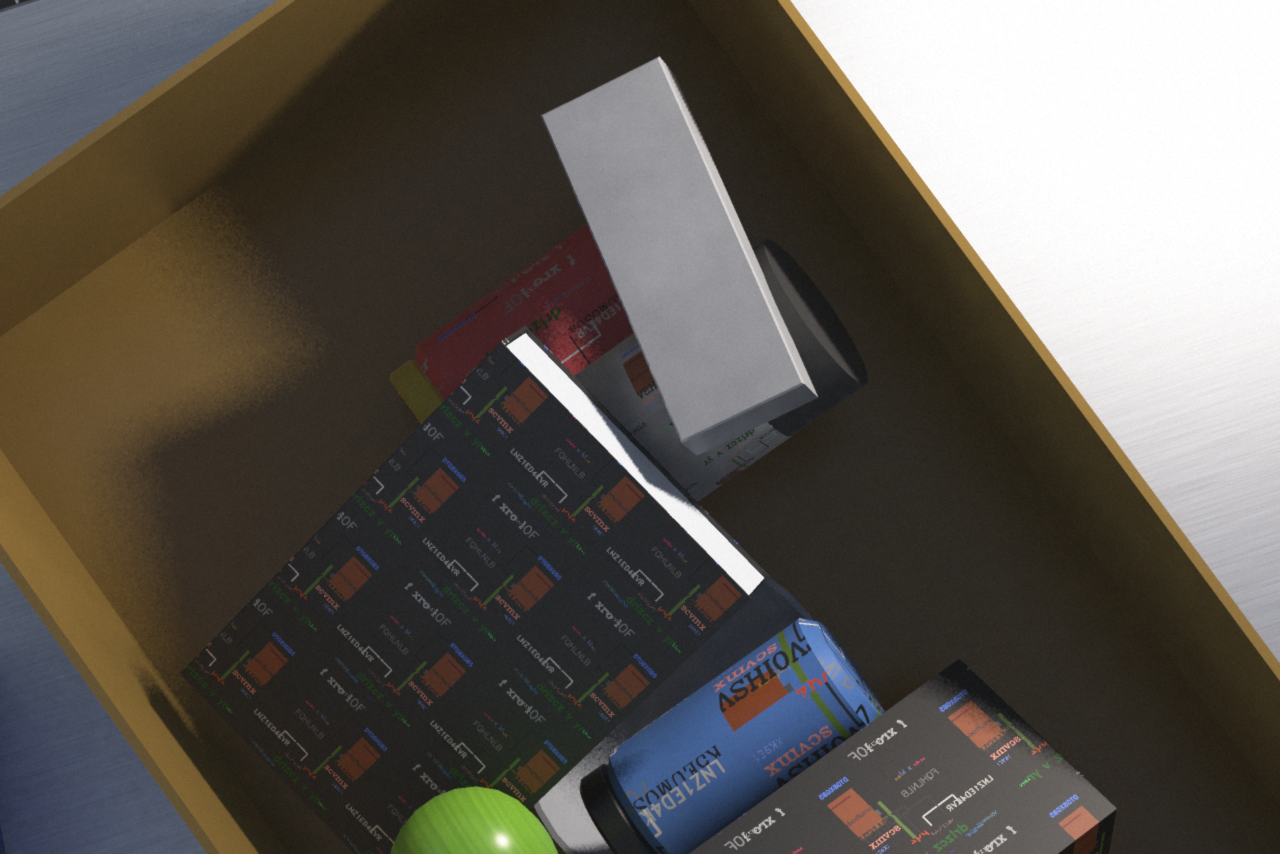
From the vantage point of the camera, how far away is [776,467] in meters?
1.619

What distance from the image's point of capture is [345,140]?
1.633 meters

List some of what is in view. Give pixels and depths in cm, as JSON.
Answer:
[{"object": "book", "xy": [475, 606], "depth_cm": 144.3}, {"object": "jar", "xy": [730, 744], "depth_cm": 147.9}]

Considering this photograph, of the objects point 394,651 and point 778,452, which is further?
point 778,452

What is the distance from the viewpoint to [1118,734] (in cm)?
160.9

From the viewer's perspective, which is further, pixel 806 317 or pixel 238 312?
pixel 238 312

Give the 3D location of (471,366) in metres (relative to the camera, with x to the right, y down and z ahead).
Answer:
(-0.076, -0.027, 1.537)

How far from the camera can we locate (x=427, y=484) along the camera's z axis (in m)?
1.436

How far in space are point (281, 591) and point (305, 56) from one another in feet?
0.791

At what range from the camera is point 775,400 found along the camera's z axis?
140.7 cm

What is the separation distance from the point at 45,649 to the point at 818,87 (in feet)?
1.514

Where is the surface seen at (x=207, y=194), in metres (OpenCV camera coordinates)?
(-0.207, -0.111, 1.630)

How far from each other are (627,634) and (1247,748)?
333 mm

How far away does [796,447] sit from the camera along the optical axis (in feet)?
5.316

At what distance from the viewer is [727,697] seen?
4.877ft

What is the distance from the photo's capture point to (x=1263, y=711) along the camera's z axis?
58.20 inches

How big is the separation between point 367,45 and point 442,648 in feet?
0.989
